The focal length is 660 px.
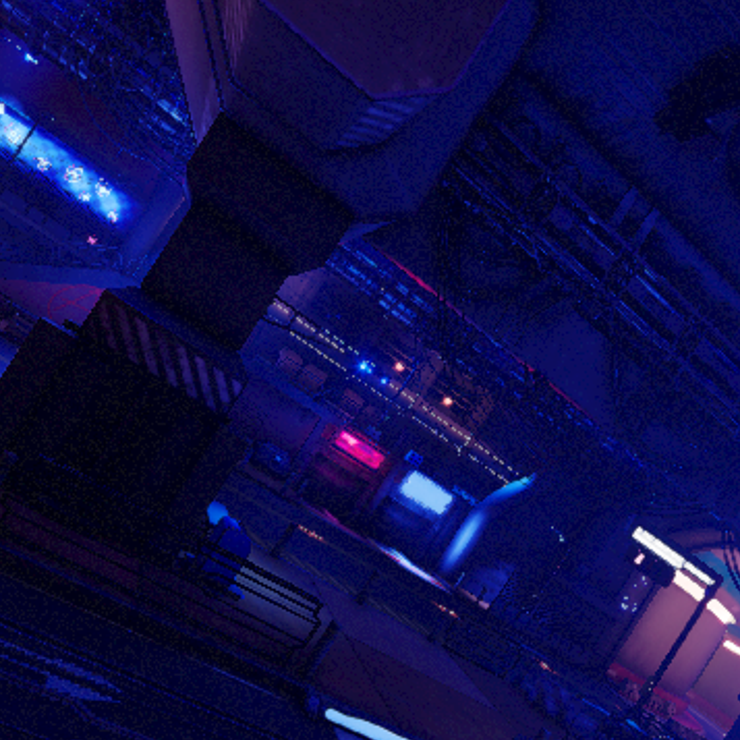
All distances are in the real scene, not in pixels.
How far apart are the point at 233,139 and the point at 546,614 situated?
34.7 m

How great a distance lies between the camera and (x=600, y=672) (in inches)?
1528

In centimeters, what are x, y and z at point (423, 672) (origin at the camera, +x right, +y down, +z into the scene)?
(131, 737, 1522)

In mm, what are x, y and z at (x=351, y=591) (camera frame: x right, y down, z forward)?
(-578, 7067, 20183)

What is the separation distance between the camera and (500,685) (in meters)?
19.0

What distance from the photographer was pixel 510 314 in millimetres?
18463

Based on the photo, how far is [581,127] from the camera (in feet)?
52.6

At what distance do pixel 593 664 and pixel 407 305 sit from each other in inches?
983

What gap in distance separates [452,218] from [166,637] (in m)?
12.0

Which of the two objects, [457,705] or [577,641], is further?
[577,641]

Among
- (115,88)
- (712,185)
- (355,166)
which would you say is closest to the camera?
(355,166)

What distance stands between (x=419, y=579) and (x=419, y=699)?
2037cm

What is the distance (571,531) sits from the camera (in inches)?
1623

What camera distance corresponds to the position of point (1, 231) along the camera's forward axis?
38.4m

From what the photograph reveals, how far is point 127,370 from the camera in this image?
1205cm

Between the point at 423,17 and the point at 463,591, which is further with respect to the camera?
the point at 463,591

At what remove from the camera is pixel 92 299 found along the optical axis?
111ft

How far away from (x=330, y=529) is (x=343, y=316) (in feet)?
57.3

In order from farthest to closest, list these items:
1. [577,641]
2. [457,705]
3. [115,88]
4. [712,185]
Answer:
[577,641], [115,88], [457,705], [712,185]

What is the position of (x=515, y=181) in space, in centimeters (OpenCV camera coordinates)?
(298, -373, 1410)

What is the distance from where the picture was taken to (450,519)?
133 feet

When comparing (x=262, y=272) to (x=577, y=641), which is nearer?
(x=262, y=272)

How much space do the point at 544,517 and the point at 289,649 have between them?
3205 cm
